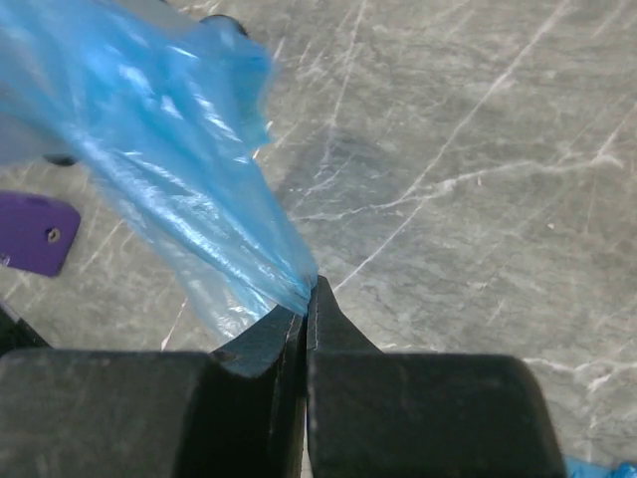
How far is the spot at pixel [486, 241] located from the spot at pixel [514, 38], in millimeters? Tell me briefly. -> Straight-line distance, the spot at pixel [486, 241] to the spot at pixel [514, 38]: 212 millimeters.
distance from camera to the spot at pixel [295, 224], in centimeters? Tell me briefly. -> The spot at pixel [295, 224] sits 45.5 centimeters from the camera.
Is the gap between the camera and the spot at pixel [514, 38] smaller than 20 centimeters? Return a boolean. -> false
